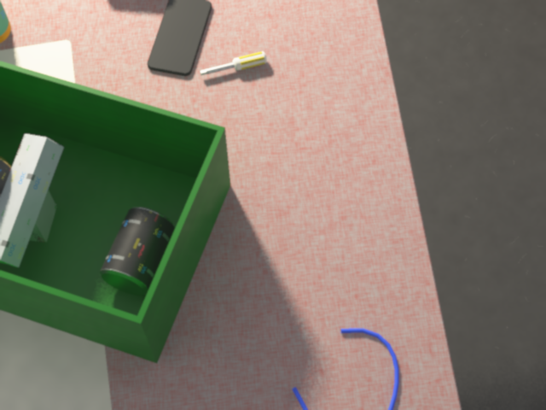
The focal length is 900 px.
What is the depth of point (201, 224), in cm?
127.6
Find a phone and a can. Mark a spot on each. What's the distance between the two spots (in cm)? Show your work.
Phone: pixel (179, 37), depth ≈ 150.8 cm
Can: pixel (137, 250), depth ≈ 125.9 cm
Difference in the image plane ≈ 34.7 cm
Depth difference = 150.8 - 125.9 = 24.9 cm
Distance = sqrt(difference in the image plane^2 + depth difference^2) = sqrt(34.7^2 + 24.9^2) = 42.7 cm
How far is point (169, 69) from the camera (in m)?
1.48
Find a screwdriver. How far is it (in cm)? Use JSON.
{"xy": [240, 63], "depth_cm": 147.0}
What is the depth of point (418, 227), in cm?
135.7
